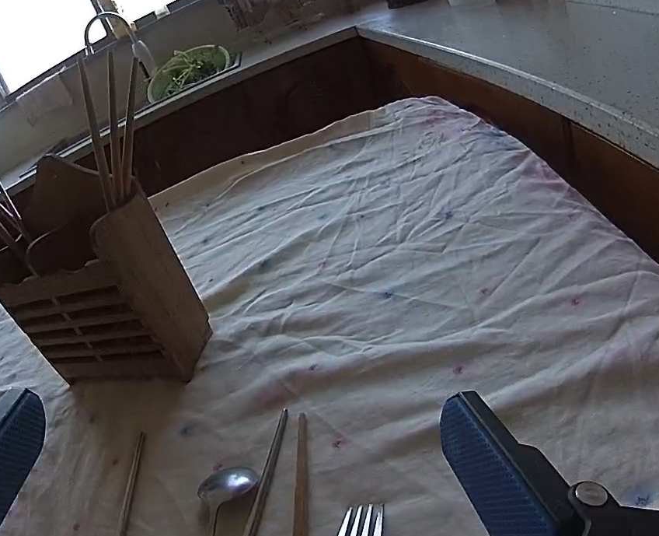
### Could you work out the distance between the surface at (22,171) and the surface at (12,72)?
Roughly 28.6 inches in a straight line.

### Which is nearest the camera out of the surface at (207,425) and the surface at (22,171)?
Closer: the surface at (207,425)

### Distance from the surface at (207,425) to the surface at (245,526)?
Straight line: 3.5 inches.

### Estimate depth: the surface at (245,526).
Maybe 9.0 inches.

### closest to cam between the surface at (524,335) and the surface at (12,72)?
Going with the surface at (524,335).

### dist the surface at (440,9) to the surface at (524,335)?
My estimate is 37.5 inches.

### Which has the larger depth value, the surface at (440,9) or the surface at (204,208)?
The surface at (440,9) is the more distant one.

